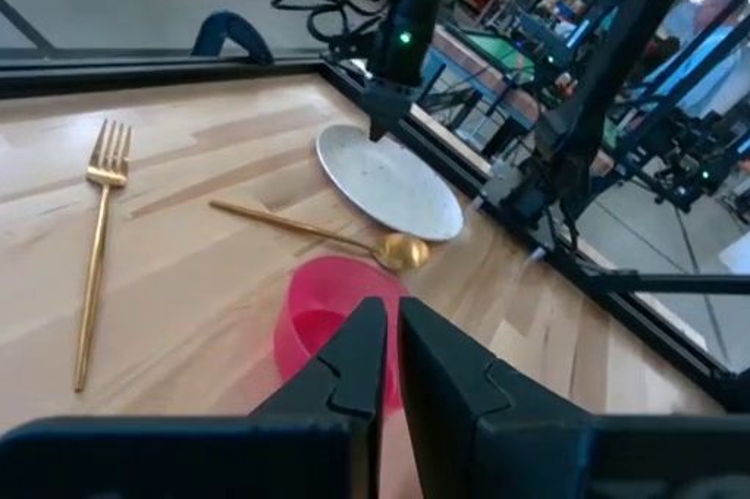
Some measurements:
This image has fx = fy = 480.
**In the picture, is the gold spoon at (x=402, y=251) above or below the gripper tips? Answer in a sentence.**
The gold spoon at (x=402, y=251) appears above the gripper tips in the picture.

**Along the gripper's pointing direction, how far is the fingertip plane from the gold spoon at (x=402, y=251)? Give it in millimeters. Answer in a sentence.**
Depth-wise, along the approach, the gold spoon at (x=402, y=251) lies in front of the fingers by 339 millimeters.

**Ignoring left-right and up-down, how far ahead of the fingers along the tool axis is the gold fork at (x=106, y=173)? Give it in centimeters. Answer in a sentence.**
The fingertips would come level with the gold fork at (x=106, y=173) after a forward move of 25.1 centimeters.

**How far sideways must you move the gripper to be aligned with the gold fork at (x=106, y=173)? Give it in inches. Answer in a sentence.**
The sideways correction needed to align the end effector with the gold fork at (x=106, y=173) is 7.8 inches left.

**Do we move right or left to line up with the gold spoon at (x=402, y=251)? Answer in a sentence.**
To bring the tool in line with the gold spoon at (x=402, y=251), nudge it right.

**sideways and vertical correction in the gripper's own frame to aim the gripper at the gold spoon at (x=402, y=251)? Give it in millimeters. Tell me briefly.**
Go 34 millimeters right and 116 millimeters down.

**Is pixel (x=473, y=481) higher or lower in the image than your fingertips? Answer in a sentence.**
Pixel (x=473, y=481) is lower in the image.

